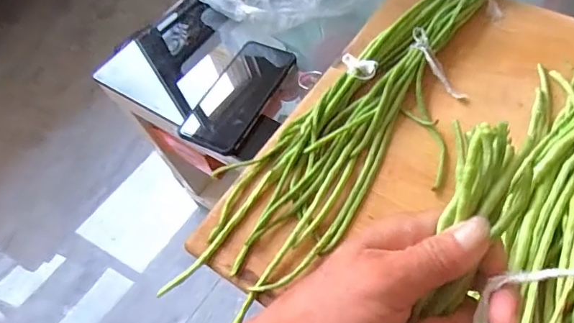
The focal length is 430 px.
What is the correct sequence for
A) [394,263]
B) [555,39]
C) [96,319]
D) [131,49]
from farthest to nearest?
[96,319] > [131,49] > [555,39] > [394,263]

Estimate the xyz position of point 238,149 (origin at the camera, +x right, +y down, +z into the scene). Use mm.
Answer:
(-56, -16, 532)

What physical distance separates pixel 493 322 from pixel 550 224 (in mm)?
200

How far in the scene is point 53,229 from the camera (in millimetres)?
1033

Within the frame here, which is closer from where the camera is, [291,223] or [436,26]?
[291,223]

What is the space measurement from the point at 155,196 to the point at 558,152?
0.867m

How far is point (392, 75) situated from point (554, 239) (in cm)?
23.8

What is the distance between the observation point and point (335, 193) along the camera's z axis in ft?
1.438

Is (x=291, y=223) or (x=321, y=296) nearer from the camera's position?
(x=321, y=296)

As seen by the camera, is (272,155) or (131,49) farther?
(131,49)

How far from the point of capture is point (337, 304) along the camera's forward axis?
217mm

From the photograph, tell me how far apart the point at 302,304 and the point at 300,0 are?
477 millimetres

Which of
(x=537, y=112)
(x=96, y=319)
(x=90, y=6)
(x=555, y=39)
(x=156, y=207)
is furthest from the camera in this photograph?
(x=90, y=6)

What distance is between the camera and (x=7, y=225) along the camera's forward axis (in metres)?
1.043

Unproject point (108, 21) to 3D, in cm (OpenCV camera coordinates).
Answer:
(-62.1, -50.1, 156.0)

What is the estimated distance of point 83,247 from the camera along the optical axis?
1.000 metres

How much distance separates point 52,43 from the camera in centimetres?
146.0

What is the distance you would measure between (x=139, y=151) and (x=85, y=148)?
0.465ft

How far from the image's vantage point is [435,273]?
221 millimetres

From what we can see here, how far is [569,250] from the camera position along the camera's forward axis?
0.346 metres

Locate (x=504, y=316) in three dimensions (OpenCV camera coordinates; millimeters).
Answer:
(113, 80, 213)

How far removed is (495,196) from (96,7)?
160.5 centimetres

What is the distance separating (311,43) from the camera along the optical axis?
2.729ft
